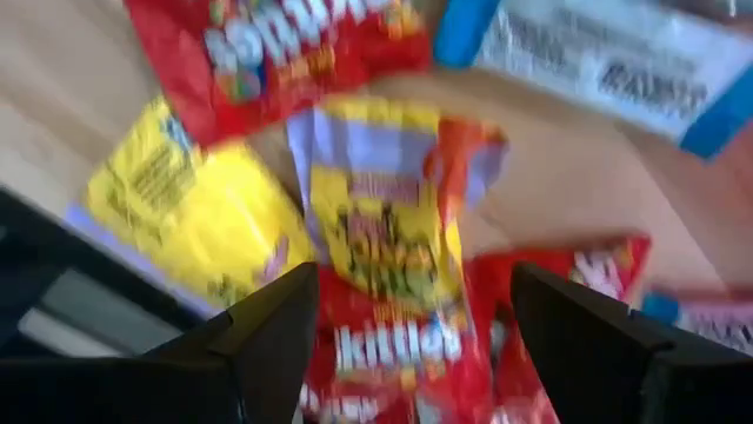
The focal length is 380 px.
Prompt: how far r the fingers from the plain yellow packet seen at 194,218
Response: Around 82 millimetres to the plain yellow packet seen at 194,218.

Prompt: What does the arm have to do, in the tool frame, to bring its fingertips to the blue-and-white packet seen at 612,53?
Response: Measured from the fingertips in gripper coordinates, the blue-and-white packet seen at 612,53 lies 50 millimetres right, 60 millimetres up and 13 millimetres forward.

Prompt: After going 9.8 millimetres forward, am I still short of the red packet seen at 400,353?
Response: Yes

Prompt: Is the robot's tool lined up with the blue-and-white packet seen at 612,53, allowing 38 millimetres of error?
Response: No

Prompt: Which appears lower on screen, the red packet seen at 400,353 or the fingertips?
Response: The red packet seen at 400,353 is lower in the 2D image.

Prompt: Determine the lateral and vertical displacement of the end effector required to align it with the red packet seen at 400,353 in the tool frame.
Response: The sideways and vertical offset from the gripper's axis to the red packet seen at 400,353 is 4 millimetres left and 47 millimetres down.

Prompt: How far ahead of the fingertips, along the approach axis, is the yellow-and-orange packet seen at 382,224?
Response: 15 millimetres along the approach axis.

